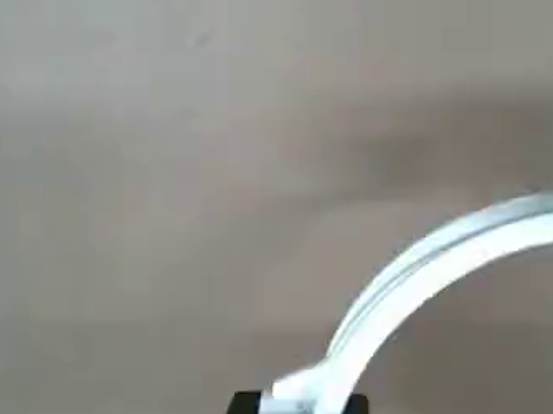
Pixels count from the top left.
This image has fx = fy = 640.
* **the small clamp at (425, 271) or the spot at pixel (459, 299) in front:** small clamp at (425, 271)
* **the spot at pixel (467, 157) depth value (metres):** 0.21
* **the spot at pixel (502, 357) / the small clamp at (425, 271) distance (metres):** 0.11
